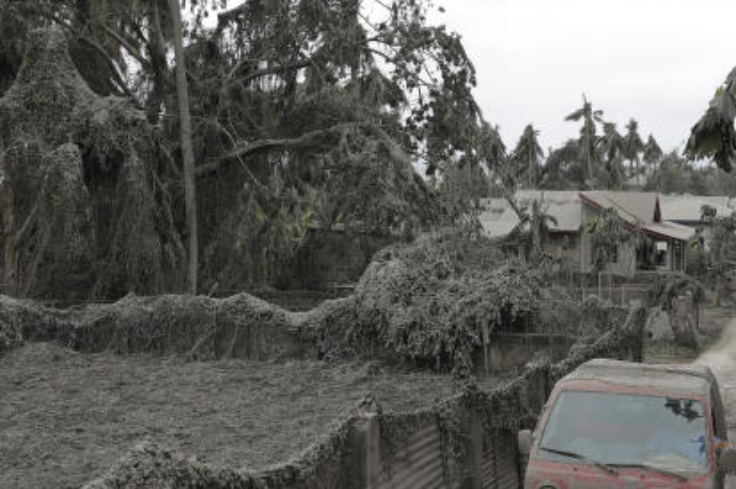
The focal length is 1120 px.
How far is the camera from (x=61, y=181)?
88.2 ft

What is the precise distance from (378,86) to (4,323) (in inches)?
474

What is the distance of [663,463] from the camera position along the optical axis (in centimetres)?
955

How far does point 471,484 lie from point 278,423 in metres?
4.33

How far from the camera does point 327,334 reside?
21.8m

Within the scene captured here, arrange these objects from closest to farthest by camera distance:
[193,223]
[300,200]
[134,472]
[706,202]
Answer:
[134,472]
[193,223]
[300,200]
[706,202]

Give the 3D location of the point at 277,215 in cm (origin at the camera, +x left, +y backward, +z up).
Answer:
(255, -3342, 82)

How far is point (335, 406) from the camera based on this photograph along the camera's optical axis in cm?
1747

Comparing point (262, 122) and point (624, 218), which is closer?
point (262, 122)

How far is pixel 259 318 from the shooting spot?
74.1ft

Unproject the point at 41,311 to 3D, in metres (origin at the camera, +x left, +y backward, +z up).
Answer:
(6.71, -24.80, -1.44)

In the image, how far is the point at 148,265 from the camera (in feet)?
96.5

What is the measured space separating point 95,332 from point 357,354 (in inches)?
236

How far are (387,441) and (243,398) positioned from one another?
27.7ft

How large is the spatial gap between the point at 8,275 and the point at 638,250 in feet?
106

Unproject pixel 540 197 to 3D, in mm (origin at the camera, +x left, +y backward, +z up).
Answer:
(-8071, -51819, 2211)

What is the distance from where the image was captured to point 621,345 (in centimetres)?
1940

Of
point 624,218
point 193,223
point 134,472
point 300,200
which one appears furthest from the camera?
point 624,218

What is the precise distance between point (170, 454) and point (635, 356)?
49.1ft

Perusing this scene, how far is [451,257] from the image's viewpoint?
21.4m

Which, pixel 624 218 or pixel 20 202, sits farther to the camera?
pixel 624 218

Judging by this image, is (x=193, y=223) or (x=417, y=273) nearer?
(x=417, y=273)

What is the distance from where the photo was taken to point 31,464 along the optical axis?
13643mm
